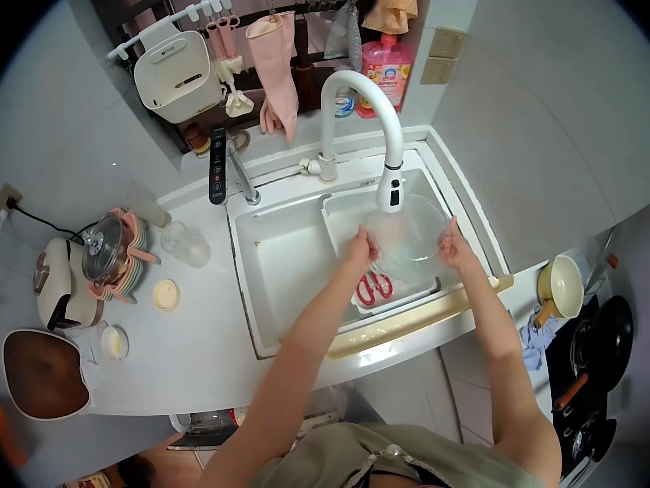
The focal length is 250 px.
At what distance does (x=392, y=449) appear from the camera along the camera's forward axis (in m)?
0.209

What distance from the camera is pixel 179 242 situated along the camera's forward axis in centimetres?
55.4

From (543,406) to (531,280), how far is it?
40.7 cm

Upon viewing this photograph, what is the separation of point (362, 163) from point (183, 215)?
56.6 centimetres

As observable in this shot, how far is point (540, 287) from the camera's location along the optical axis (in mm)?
531

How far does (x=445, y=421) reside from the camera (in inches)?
40.30

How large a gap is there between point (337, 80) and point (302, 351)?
1.388 feet

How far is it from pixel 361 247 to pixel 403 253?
8.63 inches

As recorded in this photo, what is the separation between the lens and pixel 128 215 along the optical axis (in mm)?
538

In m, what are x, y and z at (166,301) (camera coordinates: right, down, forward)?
(-0.408, 0.140, 0.537)

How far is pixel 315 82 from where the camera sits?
0.488 m

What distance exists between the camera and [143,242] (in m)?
0.535

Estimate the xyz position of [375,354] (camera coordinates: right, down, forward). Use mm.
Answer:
(111, 247, 515)

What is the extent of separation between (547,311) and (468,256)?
29.2cm

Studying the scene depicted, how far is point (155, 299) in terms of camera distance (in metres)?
0.561

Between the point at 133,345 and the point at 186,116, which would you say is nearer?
the point at 186,116

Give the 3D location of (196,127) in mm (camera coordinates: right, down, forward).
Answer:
(-310, -283, 498)

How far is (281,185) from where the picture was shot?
67.6 cm

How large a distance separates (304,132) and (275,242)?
1.177ft
